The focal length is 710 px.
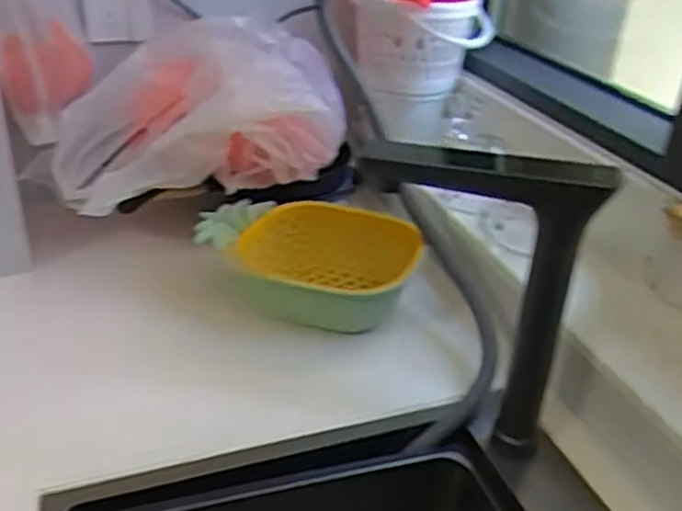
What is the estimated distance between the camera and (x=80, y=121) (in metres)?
0.826

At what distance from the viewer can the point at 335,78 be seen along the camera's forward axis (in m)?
0.989

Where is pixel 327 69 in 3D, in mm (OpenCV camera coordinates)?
(-19, -259, 984)

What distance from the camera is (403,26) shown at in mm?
934

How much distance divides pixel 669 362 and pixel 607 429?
0.099 meters

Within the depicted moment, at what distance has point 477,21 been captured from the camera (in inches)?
39.43

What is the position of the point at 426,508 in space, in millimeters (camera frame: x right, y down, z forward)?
(86, 253, 705)

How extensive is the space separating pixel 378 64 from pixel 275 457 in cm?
57.7

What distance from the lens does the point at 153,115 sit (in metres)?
0.852

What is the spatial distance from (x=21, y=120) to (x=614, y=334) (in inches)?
30.62

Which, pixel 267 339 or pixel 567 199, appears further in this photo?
pixel 267 339

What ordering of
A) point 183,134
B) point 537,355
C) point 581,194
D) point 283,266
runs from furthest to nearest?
1. point 283,266
2. point 183,134
3. point 537,355
4. point 581,194

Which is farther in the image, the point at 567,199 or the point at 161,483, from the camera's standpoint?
the point at 161,483

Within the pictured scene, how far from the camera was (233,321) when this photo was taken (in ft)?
2.838

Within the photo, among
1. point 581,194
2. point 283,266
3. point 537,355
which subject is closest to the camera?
point 581,194

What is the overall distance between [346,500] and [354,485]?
1.7 centimetres

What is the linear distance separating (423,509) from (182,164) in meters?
0.473

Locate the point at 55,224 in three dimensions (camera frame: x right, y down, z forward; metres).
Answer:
(-0.395, -0.043, 0.979)

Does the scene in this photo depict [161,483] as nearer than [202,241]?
Yes

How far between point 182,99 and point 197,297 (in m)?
0.243

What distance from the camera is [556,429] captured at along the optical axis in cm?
71.7

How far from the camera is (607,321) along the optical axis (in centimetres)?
67.2

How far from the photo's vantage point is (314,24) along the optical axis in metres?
0.910
